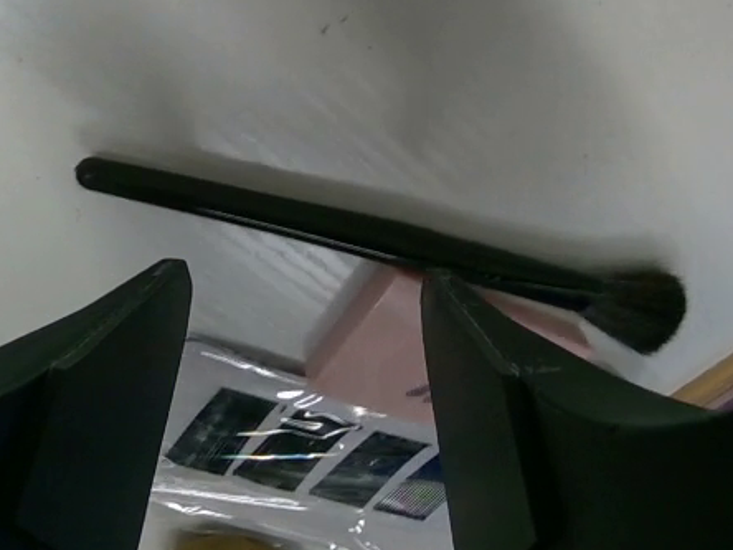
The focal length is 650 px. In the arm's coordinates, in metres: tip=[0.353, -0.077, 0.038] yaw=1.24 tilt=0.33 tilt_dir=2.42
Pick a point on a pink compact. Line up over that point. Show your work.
Pink compact: pixel (368, 332)
Spot straight below the gripper: (293, 225)
Error right in the picture ≈ 0.021 m
Error up in the picture ≈ -0.039 m
Picture right, in the arm's axes = (cos(yaw), sin(yaw)) = (cos(1.24), sin(1.24)) = (0.325, 0.946)
Picture up, in the arm's axes = (-sin(yaw), cos(yaw)) = (-0.946, 0.325)
Move = error right × picture right + error up × picture up = 0.021 × (0.325, 0.946) + (-0.039) × (-0.946, 0.325) = (0.044, 0.007) m
New position = tip + move = (0.353, -0.077) + (0.044, 0.007) = (0.397, -0.070) m
Length of the move = √(0.044² + 0.007²) = 0.045 m
Lined up to begin with (within 0.02 m)? 0.045 ≥ 0.02, so no
